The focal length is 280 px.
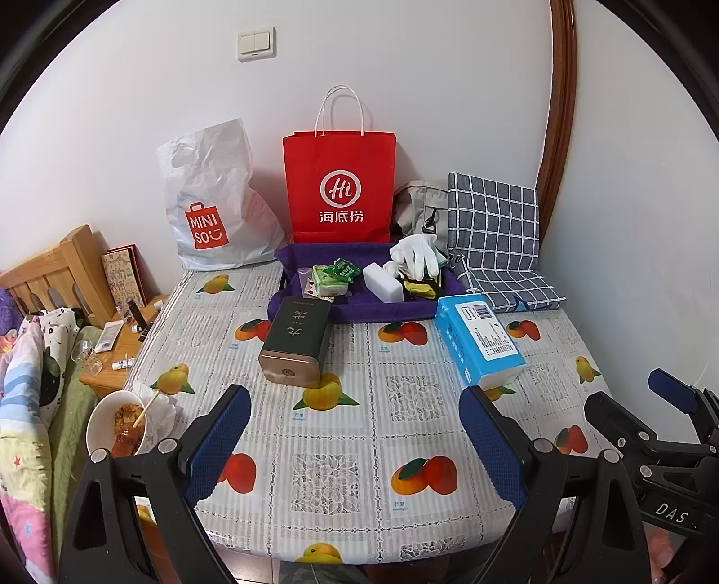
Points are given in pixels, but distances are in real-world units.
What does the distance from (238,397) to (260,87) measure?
680 millimetres

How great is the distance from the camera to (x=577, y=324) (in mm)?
591

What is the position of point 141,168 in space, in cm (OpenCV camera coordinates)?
(-59.8, -40.1, 51.8)

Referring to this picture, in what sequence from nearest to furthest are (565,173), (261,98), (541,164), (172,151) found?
(172,151), (261,98), (565,173), (541,164)

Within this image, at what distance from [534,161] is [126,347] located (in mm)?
1327

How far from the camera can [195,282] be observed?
54.5 centimetres

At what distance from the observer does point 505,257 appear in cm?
57.8

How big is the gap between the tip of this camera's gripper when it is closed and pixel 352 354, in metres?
0.297

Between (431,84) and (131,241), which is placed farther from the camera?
(131,241)

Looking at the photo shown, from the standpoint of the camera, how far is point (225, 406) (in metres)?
0.089

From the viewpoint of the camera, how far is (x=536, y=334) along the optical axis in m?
0.462

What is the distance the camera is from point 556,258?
0.665m

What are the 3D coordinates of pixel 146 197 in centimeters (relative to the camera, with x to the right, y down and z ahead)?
(-60.3, -33.2, 57.8)

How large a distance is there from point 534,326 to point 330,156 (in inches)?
21.10

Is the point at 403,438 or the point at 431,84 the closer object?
the point at 403,438

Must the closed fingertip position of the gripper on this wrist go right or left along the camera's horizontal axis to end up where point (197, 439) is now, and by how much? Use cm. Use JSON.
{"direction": "left", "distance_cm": 5.0}

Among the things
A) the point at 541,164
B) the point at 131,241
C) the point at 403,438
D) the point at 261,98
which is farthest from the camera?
the point at 131,241

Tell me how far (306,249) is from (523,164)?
66.8cm

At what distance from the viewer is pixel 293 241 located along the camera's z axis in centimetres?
64.5

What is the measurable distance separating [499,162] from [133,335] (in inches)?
46.55

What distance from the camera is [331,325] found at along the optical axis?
17.36 inches

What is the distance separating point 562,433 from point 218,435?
456 mm

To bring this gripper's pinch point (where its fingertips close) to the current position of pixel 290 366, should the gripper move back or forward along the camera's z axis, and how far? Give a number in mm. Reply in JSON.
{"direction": "forward", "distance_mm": 219}

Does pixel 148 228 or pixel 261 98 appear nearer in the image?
pixel 261 98

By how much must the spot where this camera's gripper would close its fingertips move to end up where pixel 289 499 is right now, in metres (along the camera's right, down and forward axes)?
(-0.076, 0.182, 0.129)

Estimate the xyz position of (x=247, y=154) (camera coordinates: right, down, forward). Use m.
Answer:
(-0.202, -0.296, 0.430)

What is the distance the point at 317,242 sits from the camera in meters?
0.626
